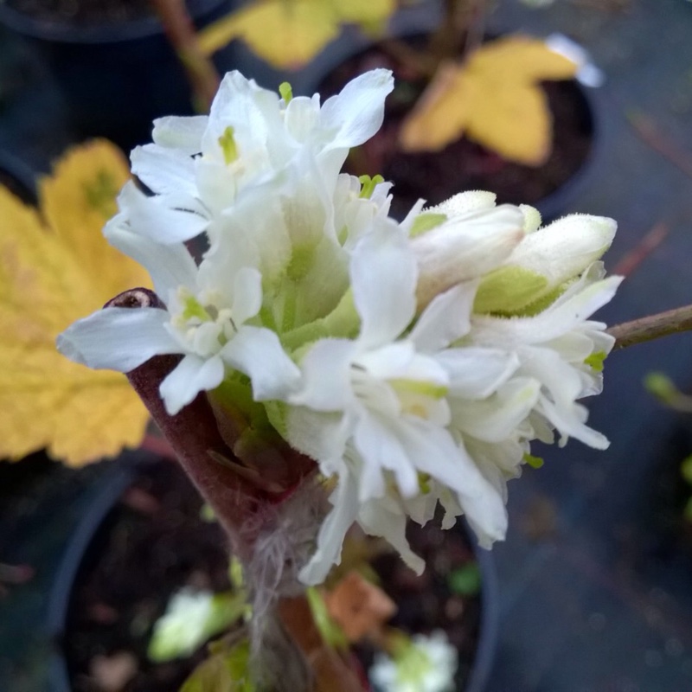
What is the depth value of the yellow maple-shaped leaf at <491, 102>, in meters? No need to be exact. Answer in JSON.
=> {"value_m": 0.44}
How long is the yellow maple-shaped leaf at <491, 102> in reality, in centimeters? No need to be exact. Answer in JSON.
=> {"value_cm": 7}
